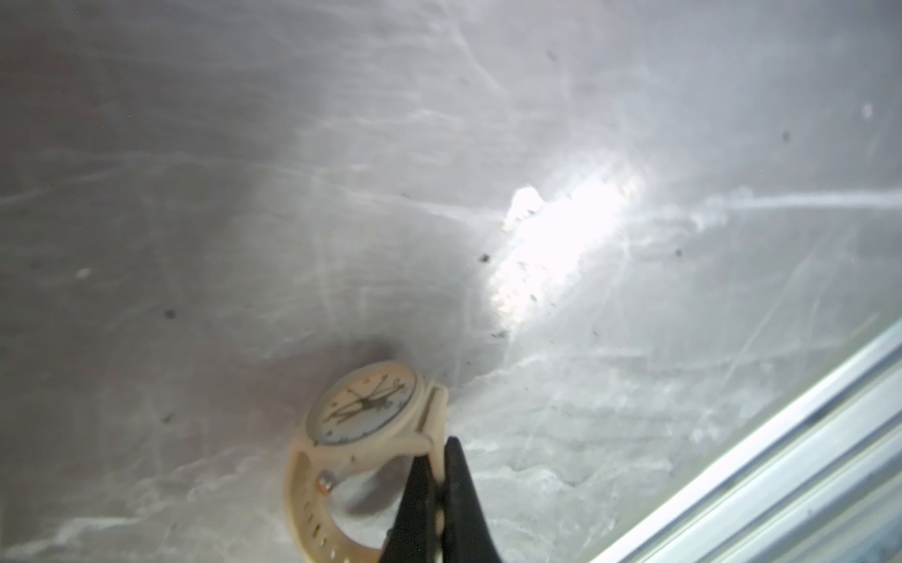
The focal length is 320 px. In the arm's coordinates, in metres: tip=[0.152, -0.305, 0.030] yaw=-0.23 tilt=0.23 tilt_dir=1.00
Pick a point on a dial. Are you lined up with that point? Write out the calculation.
Dial: pixel (363, 407)
Spot straight below the gripper: (438, 416)
Offset right in the image ≈ -0.023 m
Offset up in the image ≈ 0.015 m
Image right, in the arm's axes = (cos(yaw), sin(yaw)) = (cos(-0.23), sin(-0.23)) = (0.974, -0.228)
Image up, in the arm's axes = (-sin(yaw), cos(yaw)) = (0.228, 0.974)
Move = offset right * image right + offset up * image up = -0.023 * (0.974, -0.228) + 0.015 * (0.228, 0.974) = (-0.019, 0.020) m
New position = tip + move = (0.152, -0.305) + (-0.019, 0.020) = (0.133, -0.285) m
Length of the move = sqrt((-0.019)^2 + 0.020^2) = 0.028 m
Lined up (within 0.02 m)? 0.028 >= 0.02, so no
